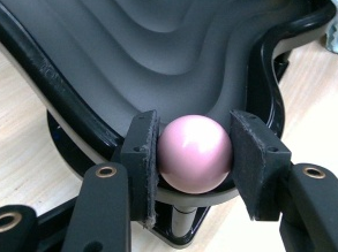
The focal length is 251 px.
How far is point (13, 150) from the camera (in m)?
0.25
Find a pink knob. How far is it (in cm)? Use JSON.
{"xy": [194, 152], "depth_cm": 8.7}
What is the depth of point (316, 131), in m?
0.27
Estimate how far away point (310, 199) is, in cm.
5.7
